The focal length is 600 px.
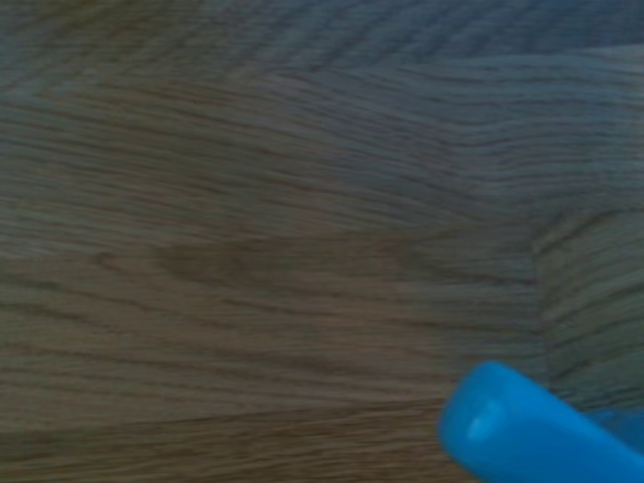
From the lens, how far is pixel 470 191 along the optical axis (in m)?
0.18

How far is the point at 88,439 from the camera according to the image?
6.94 inches

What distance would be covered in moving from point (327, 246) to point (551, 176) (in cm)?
7.1

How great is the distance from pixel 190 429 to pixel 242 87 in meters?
0.10

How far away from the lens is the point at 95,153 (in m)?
0.18

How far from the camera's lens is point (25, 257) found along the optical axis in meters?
0.18

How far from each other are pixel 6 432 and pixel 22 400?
0.01 metres

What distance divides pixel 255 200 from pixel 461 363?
78mm

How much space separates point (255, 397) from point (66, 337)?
58mm

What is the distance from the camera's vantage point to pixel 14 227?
18.3cm

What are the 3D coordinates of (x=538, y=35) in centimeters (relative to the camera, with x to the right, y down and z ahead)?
(6.4, -6.4, 18.6)

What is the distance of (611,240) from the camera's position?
18.0 centimetres

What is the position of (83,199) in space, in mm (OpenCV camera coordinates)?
(-75, -14, 184)

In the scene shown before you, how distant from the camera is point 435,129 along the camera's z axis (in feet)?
0.60

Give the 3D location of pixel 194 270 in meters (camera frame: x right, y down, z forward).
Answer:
(-0.041, 0.008, 0.181)

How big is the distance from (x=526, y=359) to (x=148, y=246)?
11.7cm

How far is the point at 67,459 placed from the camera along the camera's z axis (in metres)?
0.18

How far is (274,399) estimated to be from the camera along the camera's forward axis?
0.18 m
